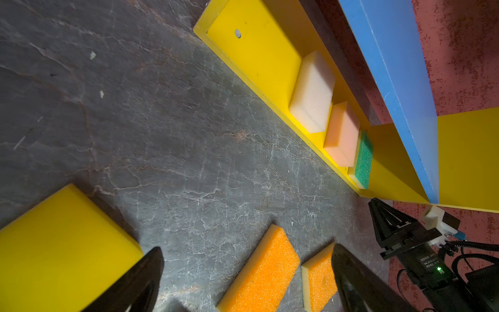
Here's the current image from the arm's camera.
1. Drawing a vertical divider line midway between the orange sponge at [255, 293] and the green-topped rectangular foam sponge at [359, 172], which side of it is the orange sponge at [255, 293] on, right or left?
left
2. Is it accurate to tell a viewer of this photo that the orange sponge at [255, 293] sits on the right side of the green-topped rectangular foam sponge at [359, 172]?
no
